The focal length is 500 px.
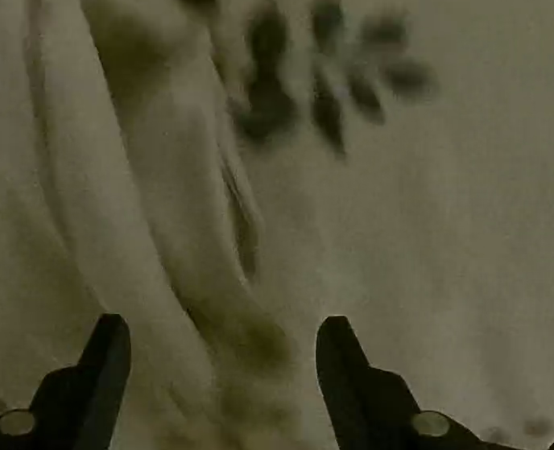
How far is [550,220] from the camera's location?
0.132m

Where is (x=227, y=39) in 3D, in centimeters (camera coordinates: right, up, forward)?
(-1.4, 5.7, 14.4)

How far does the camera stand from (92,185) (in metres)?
0.169

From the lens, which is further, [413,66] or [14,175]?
[14,175]

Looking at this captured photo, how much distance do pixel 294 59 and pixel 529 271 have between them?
0.096 meters

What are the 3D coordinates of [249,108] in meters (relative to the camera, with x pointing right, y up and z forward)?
(-0.008, 0.036, 0.149)

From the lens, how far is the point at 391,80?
135mm

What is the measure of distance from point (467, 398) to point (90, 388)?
0.124 m

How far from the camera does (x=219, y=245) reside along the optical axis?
0.535 feet

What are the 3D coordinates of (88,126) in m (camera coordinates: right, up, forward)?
(-0.065, 0.034, 0.162)

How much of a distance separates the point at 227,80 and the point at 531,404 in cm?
14.8

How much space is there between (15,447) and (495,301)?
134mm

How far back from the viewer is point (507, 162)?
5.17 inches

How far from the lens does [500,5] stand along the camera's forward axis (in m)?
0.119

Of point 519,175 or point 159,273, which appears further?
point 159,273

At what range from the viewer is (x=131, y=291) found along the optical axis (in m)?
0.177

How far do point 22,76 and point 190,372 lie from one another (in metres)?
0.131

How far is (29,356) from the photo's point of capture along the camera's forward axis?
20.4cm

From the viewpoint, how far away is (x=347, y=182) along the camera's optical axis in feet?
0.480

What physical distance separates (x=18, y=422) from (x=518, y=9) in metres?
0.153
